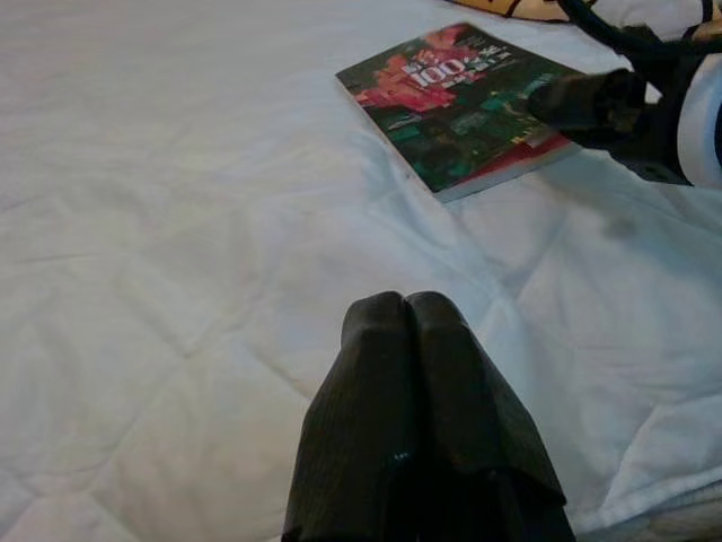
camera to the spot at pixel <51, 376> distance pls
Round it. 27 centimetres
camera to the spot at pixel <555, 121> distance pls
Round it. 27 centimetres
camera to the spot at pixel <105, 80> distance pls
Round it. 50 centimetres
